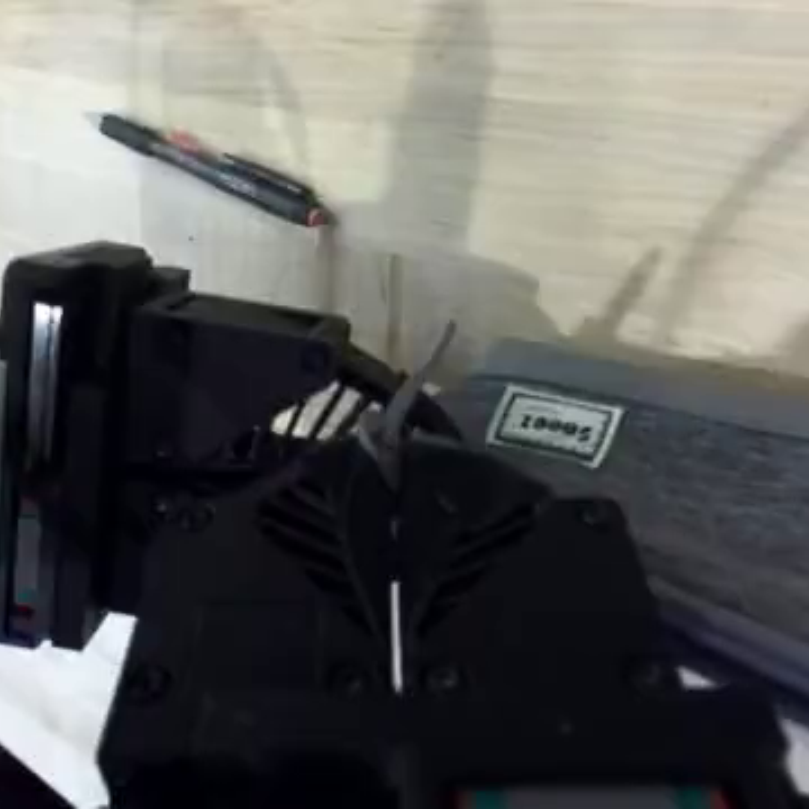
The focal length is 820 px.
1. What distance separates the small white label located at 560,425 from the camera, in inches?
9.3in or so.
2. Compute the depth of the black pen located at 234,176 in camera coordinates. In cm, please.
Depth: 33.9cm.
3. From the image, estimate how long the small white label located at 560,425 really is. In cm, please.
Best guess, 3.4cm.
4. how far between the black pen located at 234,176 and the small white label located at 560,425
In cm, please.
The distance is about 18.1cm.
